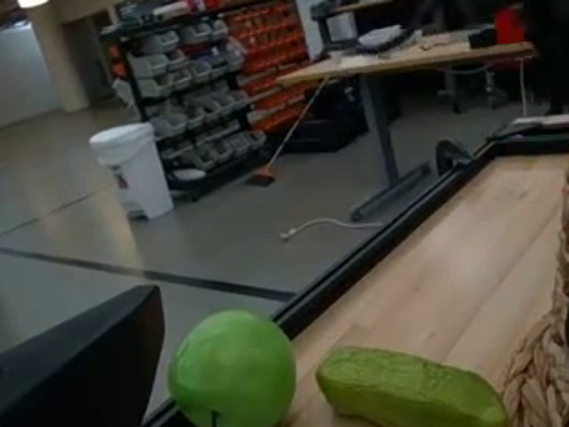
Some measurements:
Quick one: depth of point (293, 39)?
roughly 499.7 centimetres
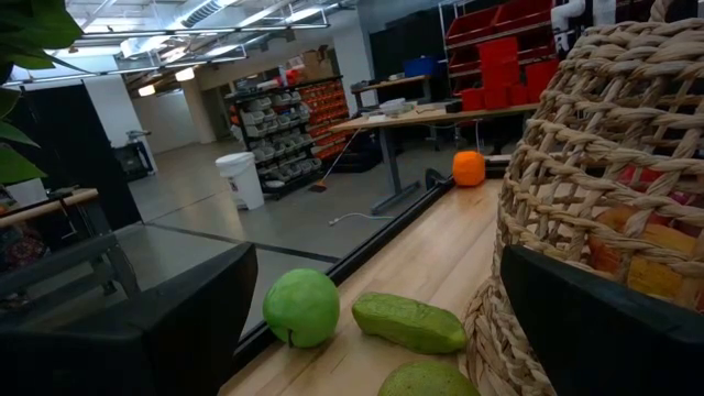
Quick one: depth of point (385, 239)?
roughly 58.7 centimetres
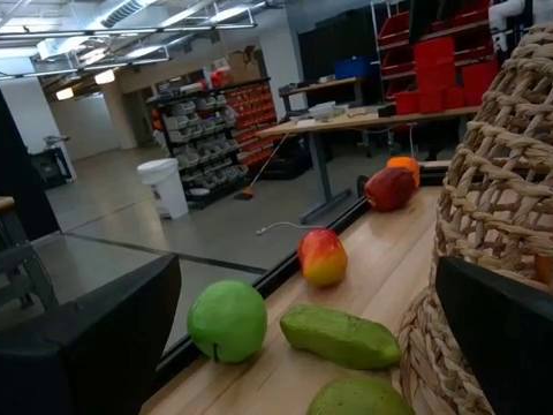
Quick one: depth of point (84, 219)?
roughly 447.1 centimetres
